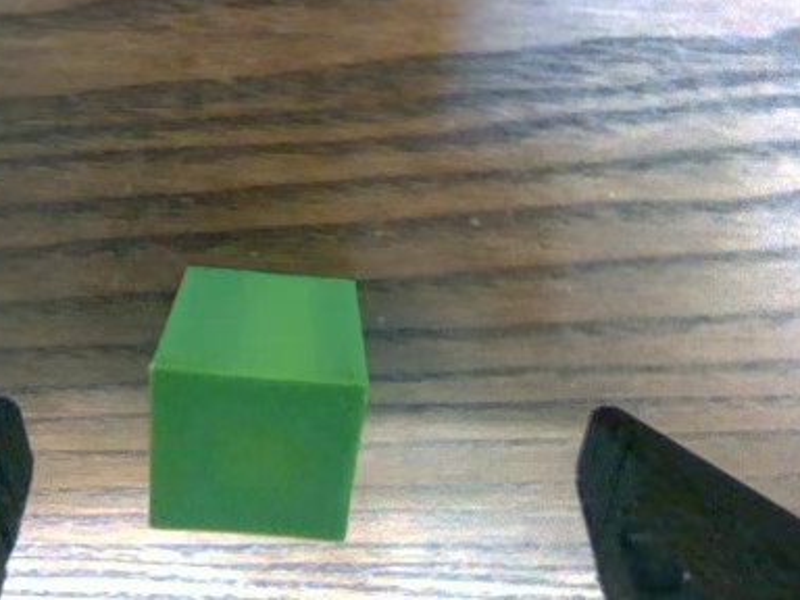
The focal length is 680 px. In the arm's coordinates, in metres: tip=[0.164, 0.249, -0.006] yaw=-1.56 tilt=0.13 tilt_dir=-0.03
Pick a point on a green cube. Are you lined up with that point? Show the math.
Green cube: at (259, 371)
Going straight down, the gripper lands at: (303, 441)
Gap right in the picture ≈ -0.005 m
Gap up in the picture ≈ 0.021 m
Picture right, in the arm's axes = (cos(yaw), sin(yaw)) = (cos(-1.56), sin(-1.56)) = (0.011, -1.000)
Picture up, in the arm's axes = (-sin(yaw), cos(yaw)) = (1.000, 0.011)
Move = gap right × picture right + gap up × picture up = -0.005 × (0.011, -1.000) + 0.021 × (1.000, 0.011) = (0.021, 0.005) m
Target = tip + move = (0.164, 0.249) + (0.021, 0.005) = (0.185, 0.254) m
Distance to move = √(0.021² + 0.005²) = 0.022 m
Lined up (within 0.02 m)? 0.022 ≥ 0.02, so no
